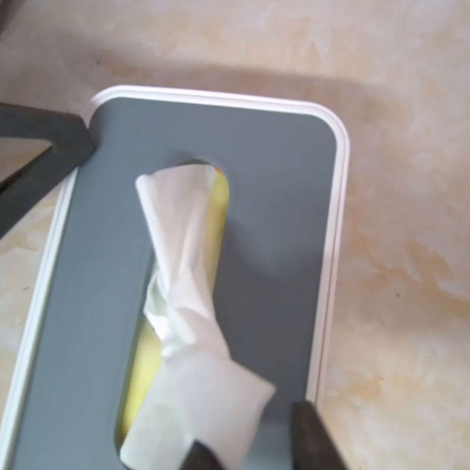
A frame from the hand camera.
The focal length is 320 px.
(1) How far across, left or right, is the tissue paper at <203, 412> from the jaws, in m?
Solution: Probably 0.014 meters left.
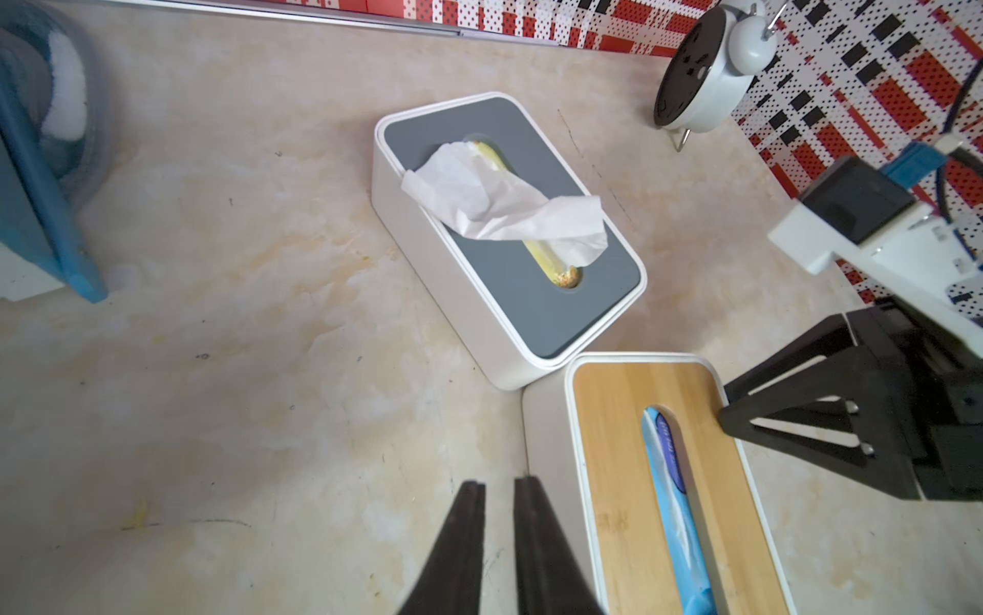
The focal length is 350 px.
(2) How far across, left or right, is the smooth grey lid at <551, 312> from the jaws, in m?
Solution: Probably 0.033 meters right.
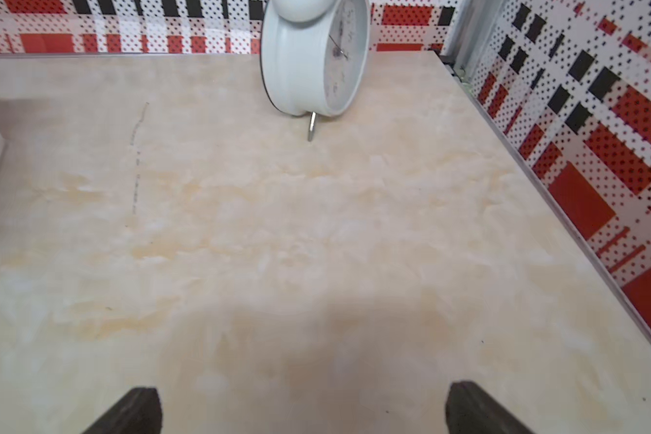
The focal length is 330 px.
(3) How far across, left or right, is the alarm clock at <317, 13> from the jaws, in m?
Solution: Probably 0.011 meters right.
